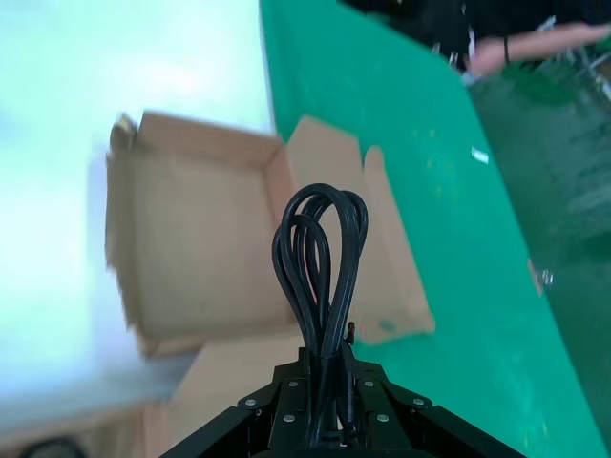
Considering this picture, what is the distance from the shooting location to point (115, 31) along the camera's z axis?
48.2 cm

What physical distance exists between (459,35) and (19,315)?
1.469 metres

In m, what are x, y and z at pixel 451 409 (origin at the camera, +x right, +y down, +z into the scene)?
(0.194, 0.241, 0.499)

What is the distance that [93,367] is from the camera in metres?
0.326

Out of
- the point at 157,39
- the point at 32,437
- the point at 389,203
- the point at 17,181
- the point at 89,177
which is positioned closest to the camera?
the point at 32,437

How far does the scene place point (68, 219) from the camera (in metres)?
0.363

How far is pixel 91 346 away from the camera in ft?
1.088

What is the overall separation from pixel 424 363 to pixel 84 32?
0.611 meters

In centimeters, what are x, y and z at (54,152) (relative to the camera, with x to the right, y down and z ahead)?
(-26.1, -8.1, 38.2)

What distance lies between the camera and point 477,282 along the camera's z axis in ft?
2.135

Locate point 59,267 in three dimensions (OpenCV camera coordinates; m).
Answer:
(-0.229, 0.034, 0.343)

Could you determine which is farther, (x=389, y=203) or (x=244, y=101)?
(x=389, y=203)

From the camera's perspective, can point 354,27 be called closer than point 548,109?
Yes

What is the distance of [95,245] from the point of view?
0.368 meters

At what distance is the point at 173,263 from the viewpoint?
0.398 metres

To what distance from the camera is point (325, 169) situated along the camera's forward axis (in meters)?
0.526

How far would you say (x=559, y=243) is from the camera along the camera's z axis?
8.418 ft

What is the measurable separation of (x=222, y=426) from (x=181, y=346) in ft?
0.789

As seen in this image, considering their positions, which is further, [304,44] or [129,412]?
[304,44]

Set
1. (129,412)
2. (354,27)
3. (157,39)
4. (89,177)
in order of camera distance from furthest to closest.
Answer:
(354,27), (157,39), (89,177), (129,412)

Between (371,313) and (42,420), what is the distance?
34.7cm

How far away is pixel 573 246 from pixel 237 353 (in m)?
3.024

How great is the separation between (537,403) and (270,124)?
0.613 meters
